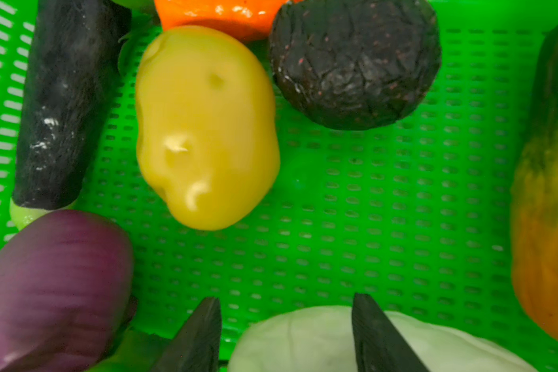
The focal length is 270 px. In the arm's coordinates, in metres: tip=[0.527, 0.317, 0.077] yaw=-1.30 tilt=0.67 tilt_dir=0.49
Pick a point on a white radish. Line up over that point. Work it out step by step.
White radish: pixel (299, 354)
Spot straight below the gripper: (296, 274)
Error right in the image: about 0.005 m
Error up in the image: about -0.020 m
Image right, in the arm's axes = (cos(yaw), sin(yaw)) = (cos(-1.30), sin(-1.30)) = (0.267, -0.964)
Image up, in the arm's axes = (-sin(yaw), cos(yaw)) = (0.964, 0.267)
Move = error right * image right + error up * image up = 0.005 * (0.267, -0.964) + (-0.020) * (0.964, 0.267) = (-0.018, -0.010) m
New position = tip + move = (0.527, 0.317) + (-0.018, -0.010) = (0.509, 0.307) m
Length of the move = sqrt((-0.018)^2 + (-0.010)^2) = 0.021 m
Lined up before the move (within 0.02 m)? 0.021 >= 0.02, so no
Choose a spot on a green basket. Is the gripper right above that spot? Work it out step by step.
Green basket: pixel (381, 194)
Spot straight below the gripper: (296, 274)
Error right in the image: about 0.046 m
Error up in the image: about 0.040 m
Image right, in the arm's axes = (cos(yaw), sin(yaw)) = (cos(-1.30), sin(-1.30)) = (0.267, -0.964)
Image up, in the arm's axes = (-sin(yaw), cos(yaw)) = (0.964, 0.267)
Move = error right * image right + error up * image up = 0.046 * (0.267, -0.964) + 0.040 * (0.964, 0.267) = (0.051, -0.034) m
New position = tip + move = (0.527, 0.317) + (0.051, -0.034) = (0.578, 0.283) m
Length of the move = sqrt(0.051^2 + (-0.034)^2) = 0.061 m
Lined up (within 0.02 m)? 0.061 >= 0.02, so no
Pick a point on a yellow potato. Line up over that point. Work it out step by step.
Yellow potato: pixel (204, 124)
Spot straight below the gripper: (296, 274)
Error right in the image: about -0.033 m
Error up in the image: about 0.066 m
Image right, in the arm's axes = (cos(yaw), sin(yaw)) = (cos(-1.30), sin(-1.30)) = (0.267, -0.964)
Image up, in the arm's axes = (-sin(yaw), cos(yaw)) = (0.964, 0.267)
Move = error right * image right + error up * image up = -0.033 * (0.267, -0.964) + 0.066 * (0.964, 0.267) = (0.055, 0.049) m
New position = tip + move = (0.527, 0.317) + (0.055, 0.049) = (0.582, 0.366) m
Length of the move = sqrt(0.055^2 + 0.049^2) = 0.074 m
Lined up before the move (within 0.02 m)? 0.074 >= 0.02, so no
